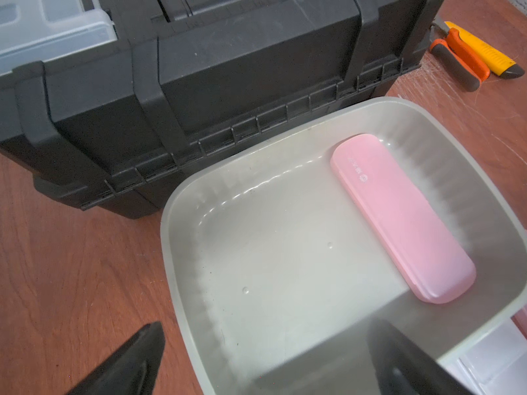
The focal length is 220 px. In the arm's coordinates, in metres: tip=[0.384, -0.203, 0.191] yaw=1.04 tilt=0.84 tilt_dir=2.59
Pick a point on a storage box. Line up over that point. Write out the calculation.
Storage box: pixel (117, 117)
Where the gripper would land: (266, 308)
Offset right in the image ≈ -0.104 m
Offset up in the image ≈ 0.122 m
Image right, in the arm's axes = (cos(yaw), sin(yaw)) = (cos(1.04), sin(1.04)) = (0.506, 0.862)
Image up, in the arm's axes = (-sin(yaw), cos(yaw)) = (-0.862, 0.506)
Move = offset right × image right + offset up × image up = -0.104 × (0.506, 0.862) + 0.122 × (-0.862, 0.506) = (-0.158, -0.028) m
Target = tip + move = (0.384, -0.203) + (-0.158, -0.028) = (0.226, -0.231) m
Length of the move = √((-0.158)² + (-0.028)²) = 0.160 m
Lined up before moving (within 0.02 m)? 0.160 ≥ 0.02, so no
